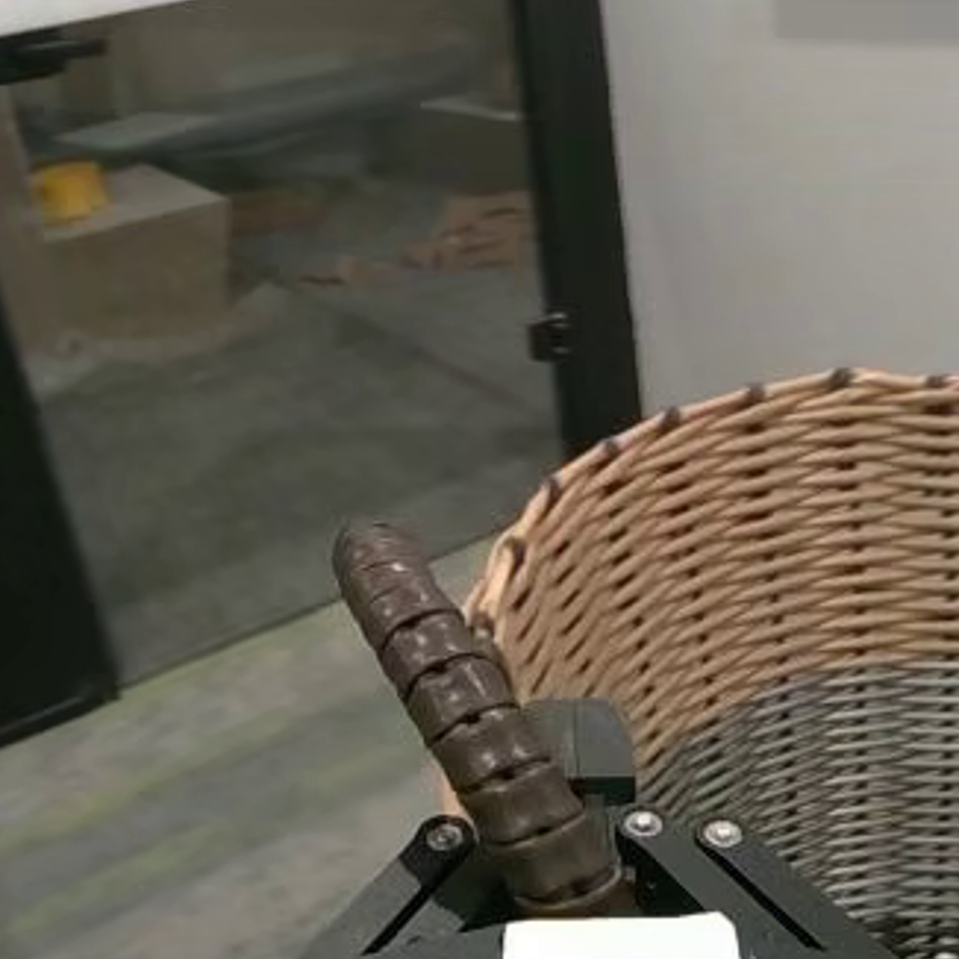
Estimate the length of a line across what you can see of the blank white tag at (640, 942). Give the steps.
True span: about 2.3 cm
Edge pixels: (501, 942), (736, 942)
Apparent span = 736 - 501 = 235 px
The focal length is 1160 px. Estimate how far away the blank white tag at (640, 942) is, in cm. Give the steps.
Depth = focal length * true span / apparent span = 1160 * 2.3 / 235 = 11.4 cm
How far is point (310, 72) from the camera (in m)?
1.746
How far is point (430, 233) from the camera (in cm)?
194.1
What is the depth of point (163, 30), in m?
1.615
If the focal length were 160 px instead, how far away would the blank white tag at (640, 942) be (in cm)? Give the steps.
Depth = focal length * true span / apparent span = 160 * 2.3 / 235 = 1.6 cm
